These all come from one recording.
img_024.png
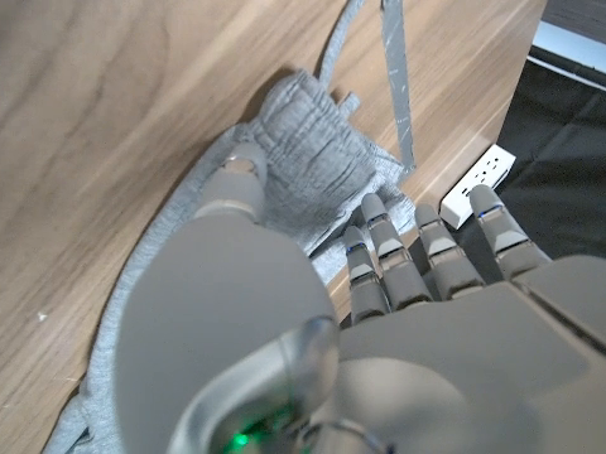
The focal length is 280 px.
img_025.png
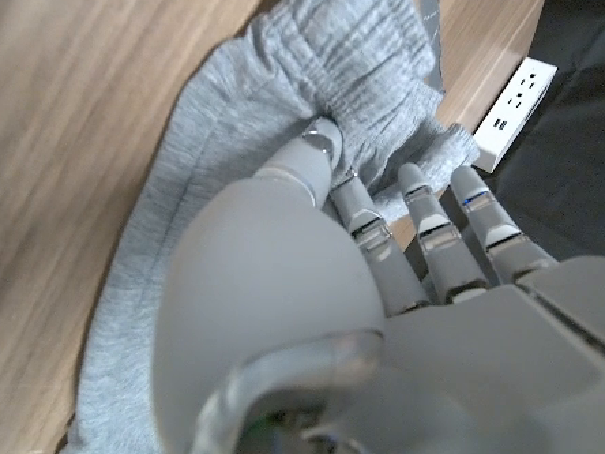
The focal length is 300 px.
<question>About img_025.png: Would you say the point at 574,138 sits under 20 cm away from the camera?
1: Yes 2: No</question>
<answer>2</answer>
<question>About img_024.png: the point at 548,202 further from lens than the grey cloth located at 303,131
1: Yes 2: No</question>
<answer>1</answer>
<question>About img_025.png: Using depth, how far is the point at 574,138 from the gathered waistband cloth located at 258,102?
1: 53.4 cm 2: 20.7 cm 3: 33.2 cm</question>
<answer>1</answer>
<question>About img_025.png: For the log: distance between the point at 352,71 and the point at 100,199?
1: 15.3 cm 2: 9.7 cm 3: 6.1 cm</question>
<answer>2</answer>
